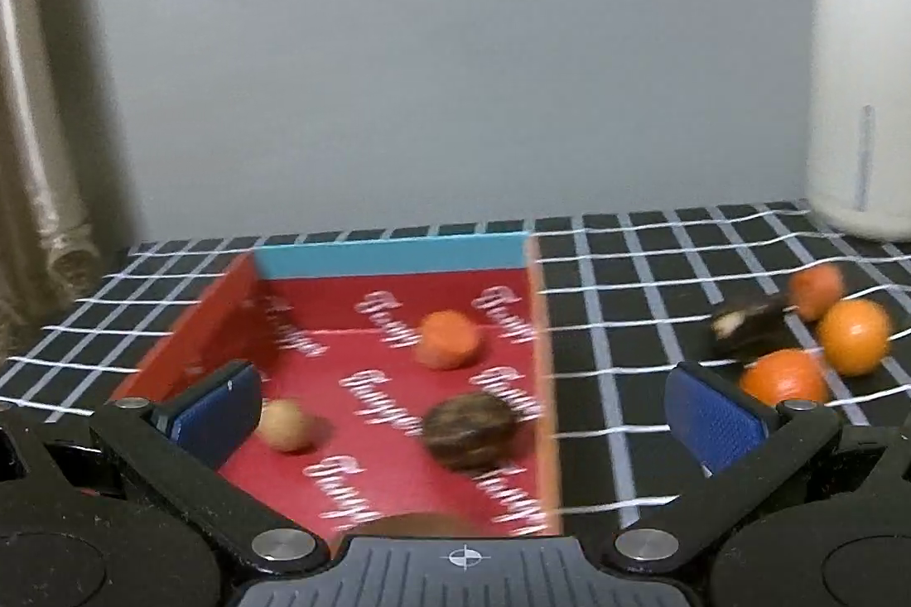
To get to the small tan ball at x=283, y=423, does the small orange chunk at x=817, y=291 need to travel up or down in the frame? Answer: down
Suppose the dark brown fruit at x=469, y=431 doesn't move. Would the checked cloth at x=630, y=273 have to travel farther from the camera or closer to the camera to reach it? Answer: closer
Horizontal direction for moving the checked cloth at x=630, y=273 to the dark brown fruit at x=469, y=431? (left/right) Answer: left
